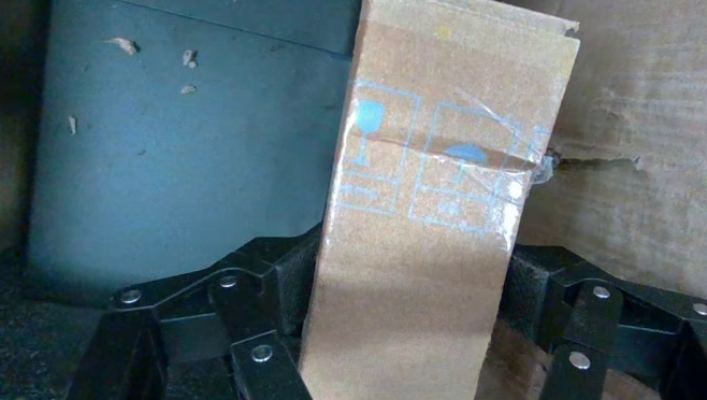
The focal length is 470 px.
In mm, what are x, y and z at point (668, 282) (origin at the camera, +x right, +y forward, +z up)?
(84, 120, -22)

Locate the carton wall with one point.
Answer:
(691, 134)

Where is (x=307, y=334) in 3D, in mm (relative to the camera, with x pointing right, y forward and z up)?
(-13, 131, -38)

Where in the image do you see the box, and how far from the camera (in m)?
[434,220], 0.123 m

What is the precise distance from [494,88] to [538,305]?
5.7 centimetres

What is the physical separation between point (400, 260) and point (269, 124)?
17.6 cm

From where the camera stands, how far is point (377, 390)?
13.3 centimetres

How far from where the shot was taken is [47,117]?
0.889 ft

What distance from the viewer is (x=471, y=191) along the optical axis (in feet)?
0.399

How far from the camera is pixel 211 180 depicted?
285mm

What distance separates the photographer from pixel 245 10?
252 millimetres

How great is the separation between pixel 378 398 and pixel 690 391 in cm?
7.6

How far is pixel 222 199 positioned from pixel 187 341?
19.1 cm

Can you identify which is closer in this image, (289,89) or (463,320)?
(463,320)

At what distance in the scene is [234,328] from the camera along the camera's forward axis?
9.4cm

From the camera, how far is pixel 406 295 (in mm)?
128

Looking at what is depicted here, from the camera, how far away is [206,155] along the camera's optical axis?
0.281 m

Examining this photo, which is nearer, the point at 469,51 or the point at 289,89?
the point at 469,51
